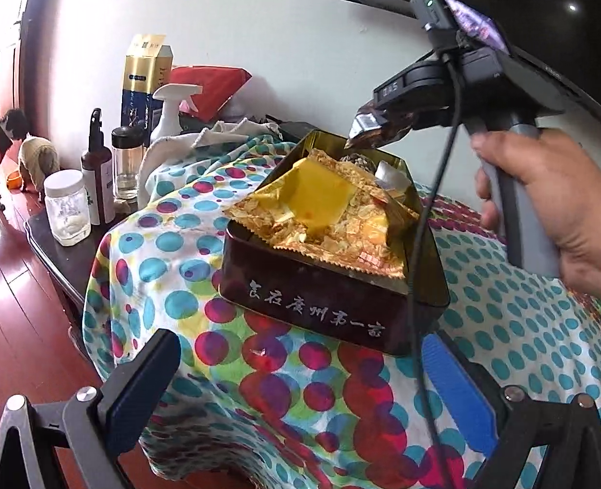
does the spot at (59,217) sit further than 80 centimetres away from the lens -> no
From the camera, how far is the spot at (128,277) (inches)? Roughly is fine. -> 8 inches
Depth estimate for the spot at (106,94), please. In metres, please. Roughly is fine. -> 0.80 metres
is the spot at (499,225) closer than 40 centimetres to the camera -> yes
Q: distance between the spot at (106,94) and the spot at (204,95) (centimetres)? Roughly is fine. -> 64 centimetres
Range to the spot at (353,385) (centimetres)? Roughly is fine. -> 17 centimetres
